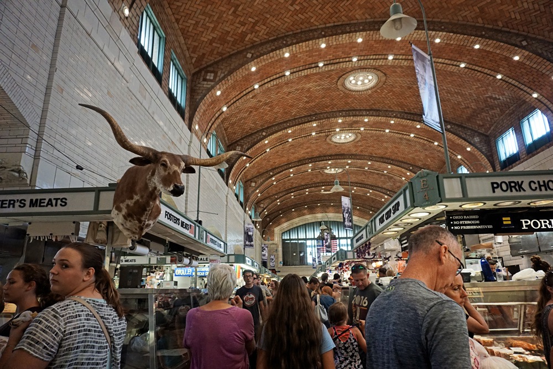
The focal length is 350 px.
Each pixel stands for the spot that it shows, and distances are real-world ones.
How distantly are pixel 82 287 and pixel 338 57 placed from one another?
12.5 meters

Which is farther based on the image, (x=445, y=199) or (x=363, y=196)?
(x=363, y=196)

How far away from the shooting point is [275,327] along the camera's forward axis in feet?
7.47

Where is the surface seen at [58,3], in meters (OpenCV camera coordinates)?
(-3.20, -2.66, 5.12)

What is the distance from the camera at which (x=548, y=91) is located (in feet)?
37.1

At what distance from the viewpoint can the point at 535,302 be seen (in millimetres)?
4254

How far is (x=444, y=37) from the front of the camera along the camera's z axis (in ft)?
35.8

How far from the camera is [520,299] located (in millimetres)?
4352

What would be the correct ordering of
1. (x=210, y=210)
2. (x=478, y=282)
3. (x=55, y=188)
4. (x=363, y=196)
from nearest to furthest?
1. (x=55, y=188)
2. (x=478, y=282)
3. (x=210, y=210)
4. (x=363, y=196)

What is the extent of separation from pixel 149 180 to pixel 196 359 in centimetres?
183

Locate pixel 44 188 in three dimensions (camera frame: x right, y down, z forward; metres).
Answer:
(-2.96, 0.05, 4.46)

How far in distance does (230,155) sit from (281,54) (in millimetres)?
8920

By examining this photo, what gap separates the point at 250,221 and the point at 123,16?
783 inches

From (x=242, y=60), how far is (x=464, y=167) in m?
13.4

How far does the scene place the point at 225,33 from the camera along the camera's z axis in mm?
10797

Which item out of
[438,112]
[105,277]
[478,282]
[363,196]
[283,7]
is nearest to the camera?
[105,277]

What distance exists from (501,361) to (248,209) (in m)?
23.7

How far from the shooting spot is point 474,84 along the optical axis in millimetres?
13625

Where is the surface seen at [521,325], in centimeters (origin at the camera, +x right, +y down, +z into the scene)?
(293, 169, 418)

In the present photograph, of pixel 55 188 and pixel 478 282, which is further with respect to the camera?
pixel 478 282

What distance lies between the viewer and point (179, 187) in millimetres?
3424

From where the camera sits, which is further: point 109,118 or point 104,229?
point 104,229

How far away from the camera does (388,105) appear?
16.7 metres
